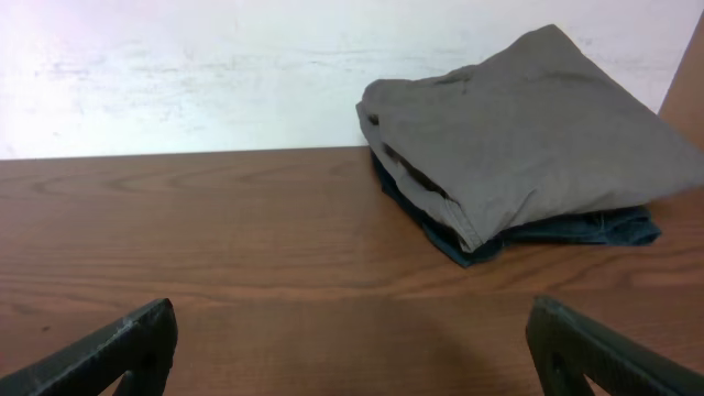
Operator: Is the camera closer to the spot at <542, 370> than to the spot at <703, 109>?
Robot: Yes
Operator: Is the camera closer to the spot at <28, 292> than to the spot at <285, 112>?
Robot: Yes
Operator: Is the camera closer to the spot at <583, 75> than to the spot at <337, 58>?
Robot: Yes
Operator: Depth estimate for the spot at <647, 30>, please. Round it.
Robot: 0.54 m
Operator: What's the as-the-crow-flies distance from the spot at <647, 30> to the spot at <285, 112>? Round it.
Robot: 0.58 m
